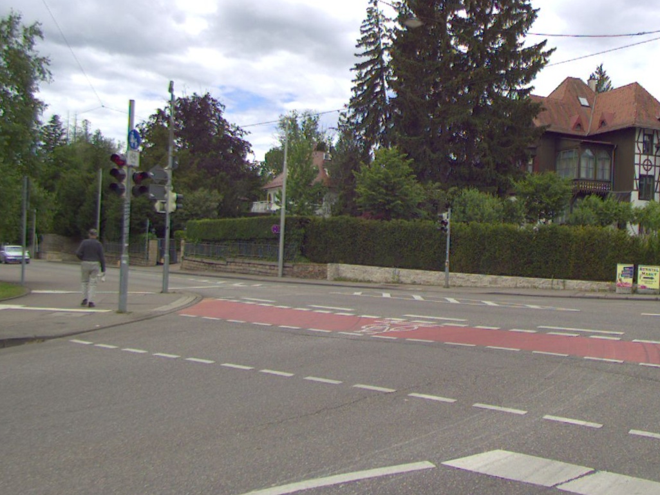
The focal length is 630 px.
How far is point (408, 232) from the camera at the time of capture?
101 ft

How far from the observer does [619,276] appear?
2402 centimetres

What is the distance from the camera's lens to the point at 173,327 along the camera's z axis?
36.7 ft

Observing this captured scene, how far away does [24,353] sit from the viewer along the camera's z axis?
8900 millimetres

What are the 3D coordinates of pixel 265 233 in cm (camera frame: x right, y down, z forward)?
(-365, -75, 3696)

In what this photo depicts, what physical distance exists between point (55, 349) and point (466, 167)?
35.5 m

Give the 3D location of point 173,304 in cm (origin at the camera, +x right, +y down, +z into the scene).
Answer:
(-341, 121, 1433)

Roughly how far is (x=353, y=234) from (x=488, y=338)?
23505 millimetres

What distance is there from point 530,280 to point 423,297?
11233mm

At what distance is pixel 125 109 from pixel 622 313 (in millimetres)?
11094

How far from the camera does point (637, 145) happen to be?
160 ft

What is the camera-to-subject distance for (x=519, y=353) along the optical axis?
814 centimetres

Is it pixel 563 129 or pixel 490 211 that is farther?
pixel 563 129

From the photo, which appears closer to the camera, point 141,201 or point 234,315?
point 234,315

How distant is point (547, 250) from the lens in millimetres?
26860

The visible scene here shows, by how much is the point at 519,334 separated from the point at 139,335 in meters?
5.96

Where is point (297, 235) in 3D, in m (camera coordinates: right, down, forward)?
(-1.70, -0.66, 34.89)

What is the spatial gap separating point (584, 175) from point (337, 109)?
2386 cm

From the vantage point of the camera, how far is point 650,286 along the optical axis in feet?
77.1

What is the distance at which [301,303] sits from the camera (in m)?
14.7

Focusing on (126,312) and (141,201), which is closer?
(126,312)

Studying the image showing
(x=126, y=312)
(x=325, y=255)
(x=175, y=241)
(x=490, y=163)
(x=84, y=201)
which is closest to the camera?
(x=126, y=312)

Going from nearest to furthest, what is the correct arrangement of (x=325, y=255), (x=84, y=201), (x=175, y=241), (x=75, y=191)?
(x=325, y=255) < (x=175, y=241) < (x=84, y=201) < (x=75, y=191)
